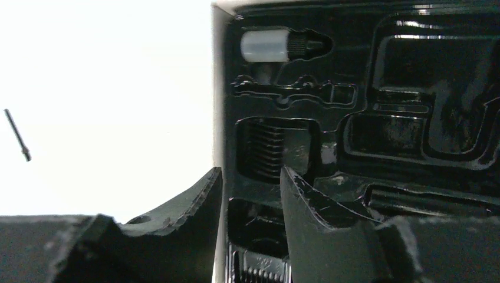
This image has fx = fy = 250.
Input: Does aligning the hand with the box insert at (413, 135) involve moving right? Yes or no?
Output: yes
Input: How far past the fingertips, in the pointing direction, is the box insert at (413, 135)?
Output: 4.0 centimeters along the approach axis.
